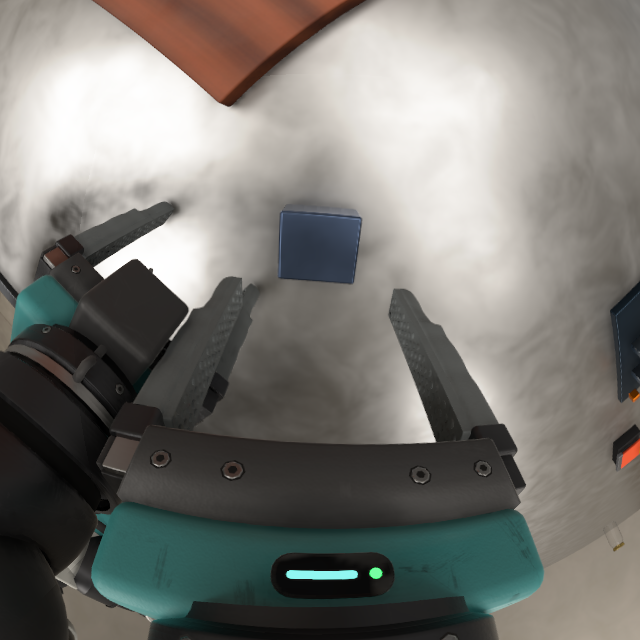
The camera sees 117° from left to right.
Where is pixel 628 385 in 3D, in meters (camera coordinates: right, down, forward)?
(0.435, 0.092, 0.282)

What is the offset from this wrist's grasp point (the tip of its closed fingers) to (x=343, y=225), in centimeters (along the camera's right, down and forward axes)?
(1.6, -4.4, 1.4)

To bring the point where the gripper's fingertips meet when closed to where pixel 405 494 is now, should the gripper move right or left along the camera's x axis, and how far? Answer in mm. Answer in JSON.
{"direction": "right", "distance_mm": 18}

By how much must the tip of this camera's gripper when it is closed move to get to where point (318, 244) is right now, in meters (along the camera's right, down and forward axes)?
(0.001, -0.033, 0.021)

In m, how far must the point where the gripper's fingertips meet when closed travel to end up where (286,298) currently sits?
0.076

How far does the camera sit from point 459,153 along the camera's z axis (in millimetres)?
182

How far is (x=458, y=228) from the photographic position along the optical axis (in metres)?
0.209

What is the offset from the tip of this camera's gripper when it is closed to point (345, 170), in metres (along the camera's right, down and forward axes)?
(0.018, -0.087, 0.025)

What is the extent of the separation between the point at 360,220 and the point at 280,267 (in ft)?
0.190

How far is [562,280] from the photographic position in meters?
0.226

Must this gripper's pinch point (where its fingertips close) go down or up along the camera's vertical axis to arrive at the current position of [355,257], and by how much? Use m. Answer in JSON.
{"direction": "up", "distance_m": 0.026}

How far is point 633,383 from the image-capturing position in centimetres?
28.1

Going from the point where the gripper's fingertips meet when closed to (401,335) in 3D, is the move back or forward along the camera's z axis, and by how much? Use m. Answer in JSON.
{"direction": "back", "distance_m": 0.021}

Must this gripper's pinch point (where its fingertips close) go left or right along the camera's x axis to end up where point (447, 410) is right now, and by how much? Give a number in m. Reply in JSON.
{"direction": "right", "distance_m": 0.042}

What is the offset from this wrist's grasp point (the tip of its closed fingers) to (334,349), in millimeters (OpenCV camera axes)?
(14, 38, 95)

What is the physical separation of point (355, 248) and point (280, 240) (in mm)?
46

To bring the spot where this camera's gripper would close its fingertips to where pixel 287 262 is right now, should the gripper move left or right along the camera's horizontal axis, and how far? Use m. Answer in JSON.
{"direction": "left", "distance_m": 0.019}

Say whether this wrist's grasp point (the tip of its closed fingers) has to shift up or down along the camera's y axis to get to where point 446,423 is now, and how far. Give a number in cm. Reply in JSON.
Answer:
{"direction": "down", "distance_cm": 4.6}

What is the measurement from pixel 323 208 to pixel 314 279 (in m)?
0.047

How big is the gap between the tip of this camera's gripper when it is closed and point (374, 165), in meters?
0.100
